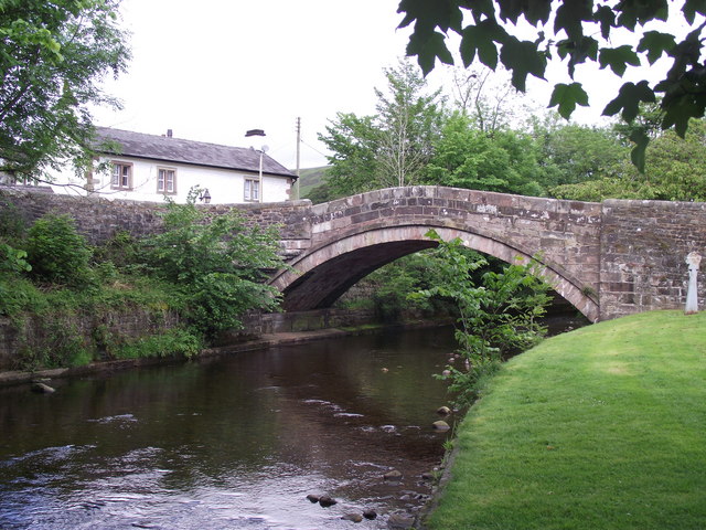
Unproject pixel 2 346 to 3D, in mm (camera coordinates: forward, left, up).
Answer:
(9625, 5021, -1162)

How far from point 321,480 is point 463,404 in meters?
2.38

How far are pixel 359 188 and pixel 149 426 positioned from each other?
19726 mm

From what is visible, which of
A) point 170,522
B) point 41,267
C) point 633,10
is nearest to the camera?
point 633,10

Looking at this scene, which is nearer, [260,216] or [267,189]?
[260,216]

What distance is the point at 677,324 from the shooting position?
9109mm

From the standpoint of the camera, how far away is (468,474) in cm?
418

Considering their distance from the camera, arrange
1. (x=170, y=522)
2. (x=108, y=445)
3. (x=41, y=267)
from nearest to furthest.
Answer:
(x=170, y=522)
(x=108, y=445)
(x=41, y=267)

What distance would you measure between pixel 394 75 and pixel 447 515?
24.5 m

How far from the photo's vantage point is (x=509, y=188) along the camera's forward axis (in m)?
22.6

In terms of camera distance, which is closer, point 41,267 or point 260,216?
point 41,267

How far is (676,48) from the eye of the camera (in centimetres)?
293

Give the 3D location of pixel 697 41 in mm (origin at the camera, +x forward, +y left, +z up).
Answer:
(2918, -1498, 971)

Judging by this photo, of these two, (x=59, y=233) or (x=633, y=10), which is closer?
(x=633, y=10)

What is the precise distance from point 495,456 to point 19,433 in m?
5.05

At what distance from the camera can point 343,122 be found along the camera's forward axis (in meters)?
27.0

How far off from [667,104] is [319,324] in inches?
591

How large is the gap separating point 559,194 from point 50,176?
16.1 meters

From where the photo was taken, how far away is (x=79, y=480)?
5.45m

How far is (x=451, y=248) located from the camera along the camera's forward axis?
683cm

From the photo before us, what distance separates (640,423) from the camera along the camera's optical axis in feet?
15.7

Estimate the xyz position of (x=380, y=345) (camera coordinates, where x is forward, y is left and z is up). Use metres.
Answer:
(15.39, -0.62, -1.83)

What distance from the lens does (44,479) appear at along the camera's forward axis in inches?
214
